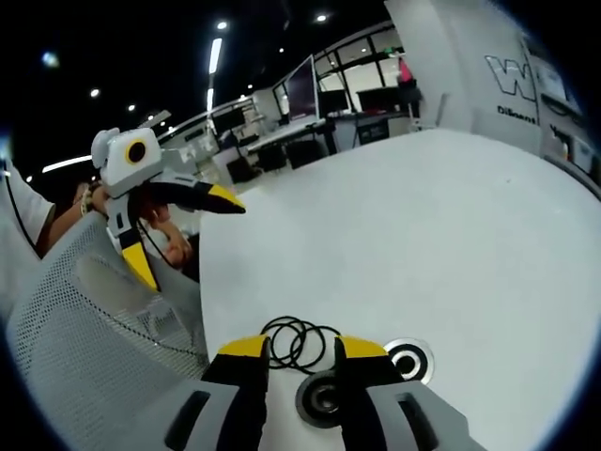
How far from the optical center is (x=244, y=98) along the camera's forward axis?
418.8 cm

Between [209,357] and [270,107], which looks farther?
[270,107]

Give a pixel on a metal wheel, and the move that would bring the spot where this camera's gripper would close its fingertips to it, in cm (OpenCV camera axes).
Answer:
(322,399), offset (0.8, 3.6, -3.4)

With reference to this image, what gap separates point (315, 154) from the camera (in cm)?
250.2

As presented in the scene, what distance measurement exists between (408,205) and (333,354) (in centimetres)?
23.2

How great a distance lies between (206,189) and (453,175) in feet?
1.426

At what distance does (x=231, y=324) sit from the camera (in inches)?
7.05

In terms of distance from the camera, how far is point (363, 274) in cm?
18.9

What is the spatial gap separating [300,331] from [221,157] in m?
3.841

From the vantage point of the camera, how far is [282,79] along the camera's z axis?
13.084 ft

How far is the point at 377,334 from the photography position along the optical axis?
136mm

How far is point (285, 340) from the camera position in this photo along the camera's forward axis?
0.154 meters

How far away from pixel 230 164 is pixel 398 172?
143.47 inches

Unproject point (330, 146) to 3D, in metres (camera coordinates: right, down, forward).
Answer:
(0.106, -0.364, 0.718)

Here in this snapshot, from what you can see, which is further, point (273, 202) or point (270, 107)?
point (270, 107)

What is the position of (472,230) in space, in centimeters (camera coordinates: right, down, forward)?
(21.4, -1.0, 18.3)

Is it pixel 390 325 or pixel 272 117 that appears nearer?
pixel 390 325

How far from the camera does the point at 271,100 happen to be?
4.374 m
